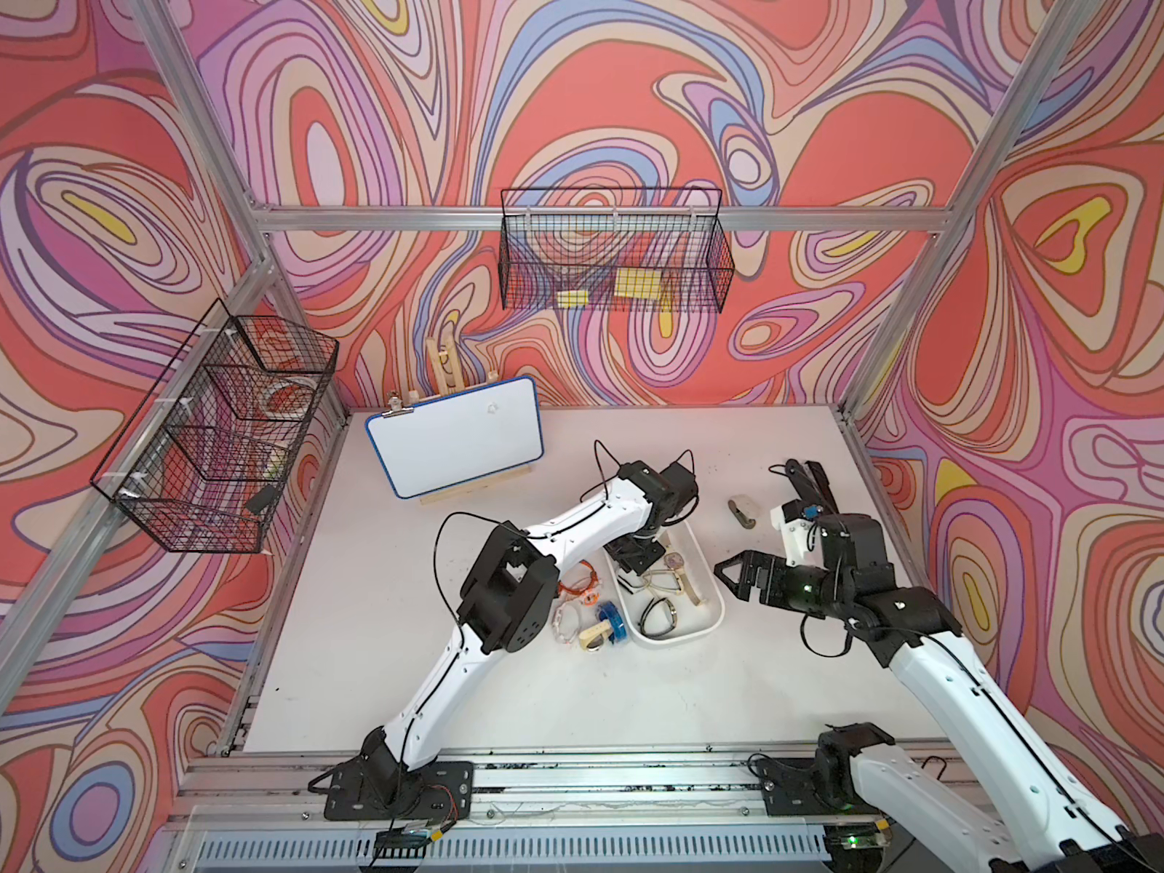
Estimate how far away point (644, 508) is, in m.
0.68
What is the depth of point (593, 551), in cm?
64.6
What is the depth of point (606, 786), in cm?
76.6
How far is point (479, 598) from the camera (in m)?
0.62
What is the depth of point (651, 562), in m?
0.85
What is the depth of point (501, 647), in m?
0.60
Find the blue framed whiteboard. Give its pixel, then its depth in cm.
(449, 439), 91.3 cm
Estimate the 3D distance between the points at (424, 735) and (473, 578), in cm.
20.0
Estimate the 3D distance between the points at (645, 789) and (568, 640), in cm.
23.6
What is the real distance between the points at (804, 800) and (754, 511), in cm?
46.8
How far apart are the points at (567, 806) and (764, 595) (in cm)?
40.3
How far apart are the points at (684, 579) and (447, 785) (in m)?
0.49
